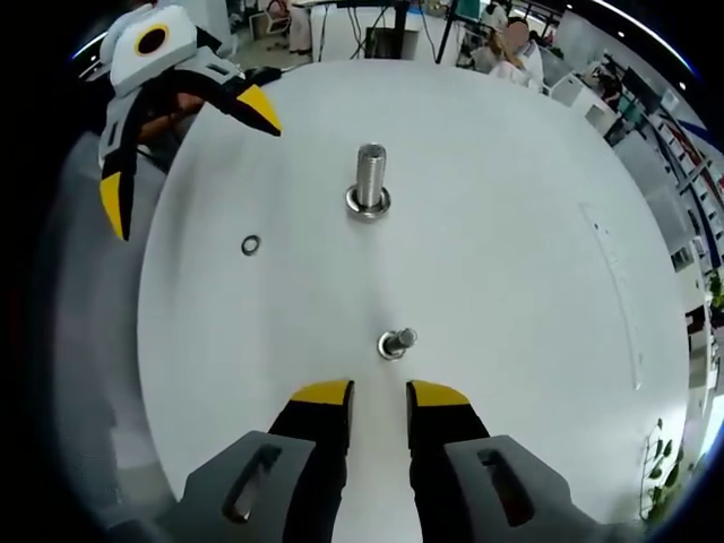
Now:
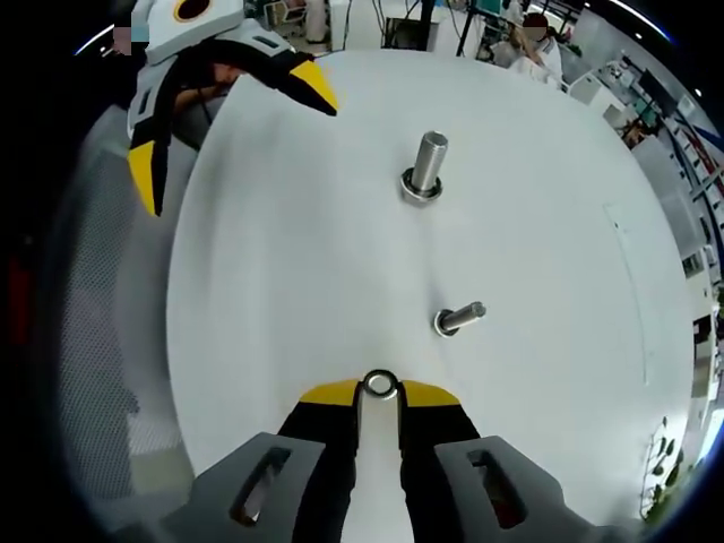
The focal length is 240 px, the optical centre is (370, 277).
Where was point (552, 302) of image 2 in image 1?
[519, 315]
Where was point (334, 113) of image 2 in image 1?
[278, 134]
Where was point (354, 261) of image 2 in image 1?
[300, 283]
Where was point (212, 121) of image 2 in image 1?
[180, 145]
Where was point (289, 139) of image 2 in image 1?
[247, 160]
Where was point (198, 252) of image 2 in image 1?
[163, 275]
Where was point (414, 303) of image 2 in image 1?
[359, 324]
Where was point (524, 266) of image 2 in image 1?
[485, 278]
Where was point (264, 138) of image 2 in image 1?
[225, 160]
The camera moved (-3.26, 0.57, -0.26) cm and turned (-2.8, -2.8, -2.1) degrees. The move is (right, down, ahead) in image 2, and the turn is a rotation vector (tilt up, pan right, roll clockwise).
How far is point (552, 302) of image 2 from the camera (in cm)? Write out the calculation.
In image 1: (519, 315)
Lens distortion: too large to triangulate
Depth ≈ 17.7 cm
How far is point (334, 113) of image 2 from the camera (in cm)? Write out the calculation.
In image 1: (278, 134)
Lens distortion: too large to triangulate
Depth ≈ 14.3 cm
